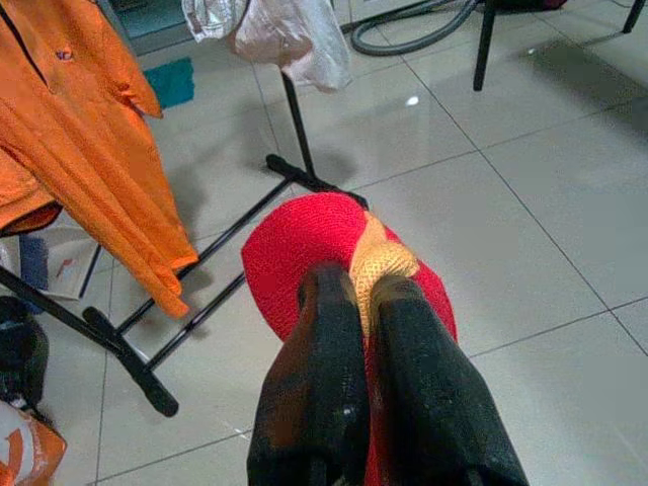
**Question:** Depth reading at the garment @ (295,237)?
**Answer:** 0.11 m.

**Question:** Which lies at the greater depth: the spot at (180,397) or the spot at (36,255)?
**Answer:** The spot at (36,255).

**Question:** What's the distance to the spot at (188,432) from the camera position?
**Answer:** 0.82 m.

